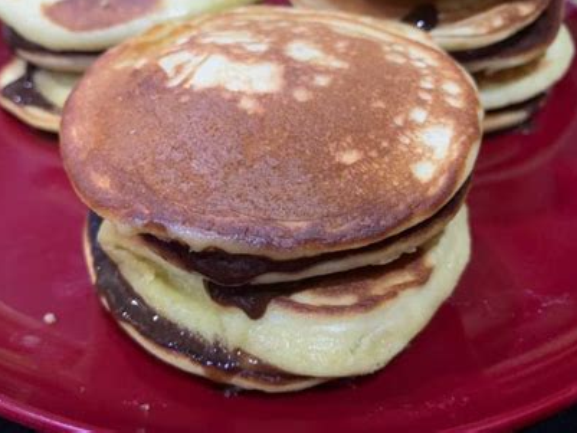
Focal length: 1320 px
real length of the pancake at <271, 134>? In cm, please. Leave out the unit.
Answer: 9.8
